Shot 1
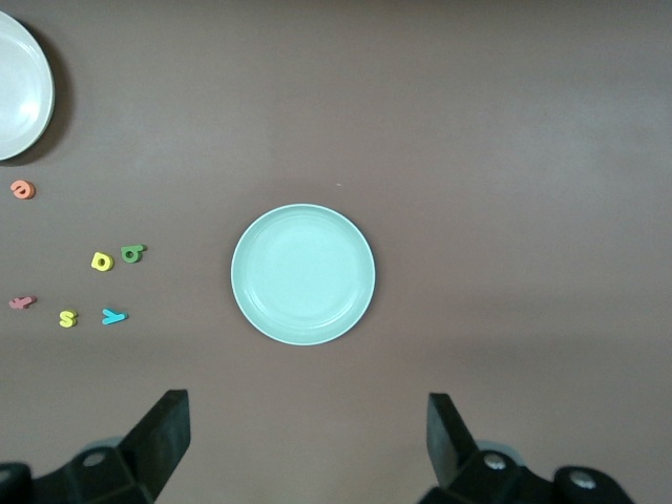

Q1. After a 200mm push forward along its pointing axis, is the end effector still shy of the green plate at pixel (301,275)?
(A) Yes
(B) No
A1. A

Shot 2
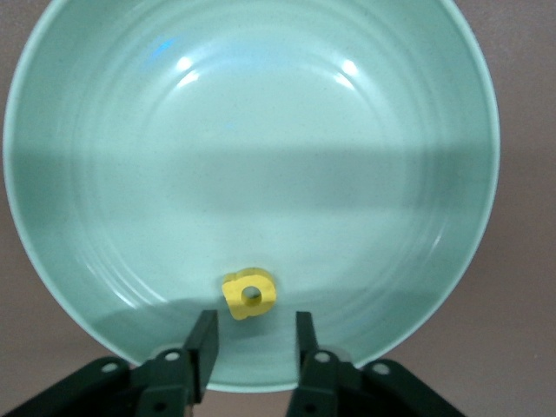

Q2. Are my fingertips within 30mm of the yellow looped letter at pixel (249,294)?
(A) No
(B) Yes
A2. B

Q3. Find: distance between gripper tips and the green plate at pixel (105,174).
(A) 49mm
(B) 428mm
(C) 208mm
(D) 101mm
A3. D

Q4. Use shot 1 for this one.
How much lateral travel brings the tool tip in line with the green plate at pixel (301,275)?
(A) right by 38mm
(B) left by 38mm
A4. B

